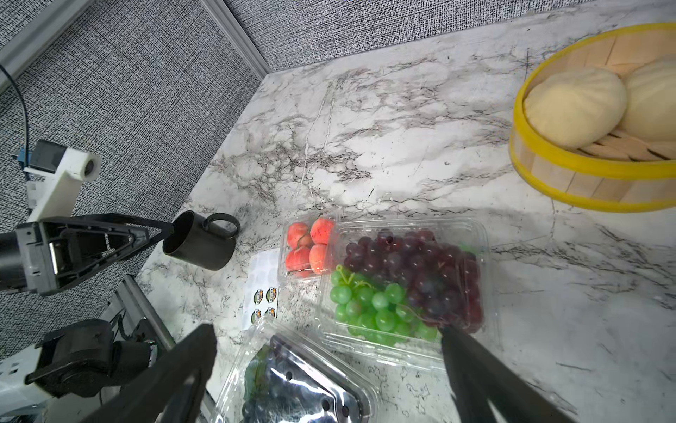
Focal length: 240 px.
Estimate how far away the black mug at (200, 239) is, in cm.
42.5
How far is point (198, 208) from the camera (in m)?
0.65
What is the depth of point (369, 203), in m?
0.38
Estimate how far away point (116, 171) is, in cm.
64.2
